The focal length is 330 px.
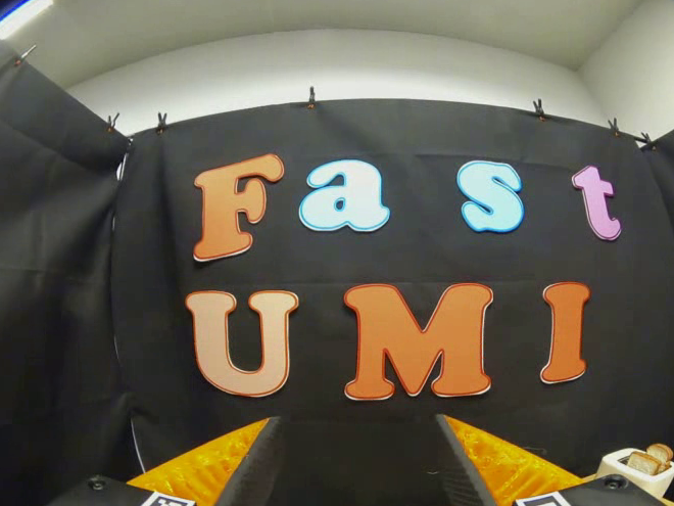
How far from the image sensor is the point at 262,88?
1073 mm

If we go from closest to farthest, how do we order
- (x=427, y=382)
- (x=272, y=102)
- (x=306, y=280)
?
(x=427, y=382) → (x=306, y=280) → (x=272, y=102)

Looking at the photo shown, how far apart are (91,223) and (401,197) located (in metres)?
0.923

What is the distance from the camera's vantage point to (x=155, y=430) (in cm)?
77.2

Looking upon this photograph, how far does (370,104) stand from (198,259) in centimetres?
72.3

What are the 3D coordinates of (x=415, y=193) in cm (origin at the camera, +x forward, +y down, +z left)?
(80.2, -17.4, -19.5)

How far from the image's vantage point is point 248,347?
77.6cm

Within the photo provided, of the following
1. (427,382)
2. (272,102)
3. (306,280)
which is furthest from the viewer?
(272,102)

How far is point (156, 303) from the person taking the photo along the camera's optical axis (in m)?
0.869

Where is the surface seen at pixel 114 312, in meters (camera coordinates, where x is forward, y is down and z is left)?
(0.844, 0.185, 0.706)

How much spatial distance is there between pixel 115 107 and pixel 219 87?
562 millimetres

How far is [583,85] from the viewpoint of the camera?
44.72 inches

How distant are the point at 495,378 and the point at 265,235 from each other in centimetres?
71.2

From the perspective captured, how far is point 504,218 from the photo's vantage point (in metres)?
0.745

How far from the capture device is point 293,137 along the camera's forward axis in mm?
924

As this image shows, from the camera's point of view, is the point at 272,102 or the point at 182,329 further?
the point at 272,102

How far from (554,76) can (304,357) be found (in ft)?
5.908

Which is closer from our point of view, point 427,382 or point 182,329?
point 427,382

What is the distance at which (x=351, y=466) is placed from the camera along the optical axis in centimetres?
64.9

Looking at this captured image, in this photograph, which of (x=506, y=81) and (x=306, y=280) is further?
(x=506, y=81)

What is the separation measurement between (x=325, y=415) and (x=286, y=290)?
360 millimetres

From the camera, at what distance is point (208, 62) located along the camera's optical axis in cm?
115.1

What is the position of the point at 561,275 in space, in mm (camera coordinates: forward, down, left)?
(681, 47, -561)
